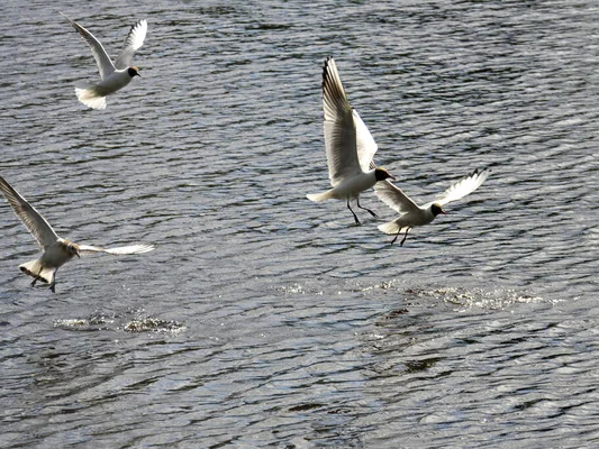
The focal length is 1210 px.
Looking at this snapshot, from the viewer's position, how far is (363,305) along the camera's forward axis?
57.7 ft

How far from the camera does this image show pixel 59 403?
14441 mm

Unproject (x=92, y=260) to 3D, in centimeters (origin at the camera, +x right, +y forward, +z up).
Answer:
(-338, 1975, -60)

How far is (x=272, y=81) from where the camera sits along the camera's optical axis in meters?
31.0

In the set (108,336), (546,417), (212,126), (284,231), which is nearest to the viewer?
(546,417)

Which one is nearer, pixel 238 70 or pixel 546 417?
pixel 546 417

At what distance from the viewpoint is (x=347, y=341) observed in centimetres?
1630

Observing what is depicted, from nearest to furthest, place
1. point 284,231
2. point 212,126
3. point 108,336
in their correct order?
point 108,336 < point 284,231 < point 212,126

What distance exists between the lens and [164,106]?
29.0 meters

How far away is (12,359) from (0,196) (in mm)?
7634

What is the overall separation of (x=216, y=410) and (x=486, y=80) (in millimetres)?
18247

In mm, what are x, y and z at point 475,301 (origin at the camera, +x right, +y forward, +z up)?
(2557, 17542, -1115)

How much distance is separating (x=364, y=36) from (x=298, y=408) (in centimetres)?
2259

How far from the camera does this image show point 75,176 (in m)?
23.8

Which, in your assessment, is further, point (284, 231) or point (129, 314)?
point (284, 231)

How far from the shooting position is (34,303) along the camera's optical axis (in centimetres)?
1775

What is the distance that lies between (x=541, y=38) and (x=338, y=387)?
21705 millimetres

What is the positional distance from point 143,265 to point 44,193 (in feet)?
14.4

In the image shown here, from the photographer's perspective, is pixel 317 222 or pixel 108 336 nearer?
pixel 108 336

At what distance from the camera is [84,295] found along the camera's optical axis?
18.1m

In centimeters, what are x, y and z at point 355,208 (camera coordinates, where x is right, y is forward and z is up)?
(105, 2260, 30)

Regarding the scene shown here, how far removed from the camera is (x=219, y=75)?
31554 millimetres

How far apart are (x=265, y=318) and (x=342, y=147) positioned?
2.64 m
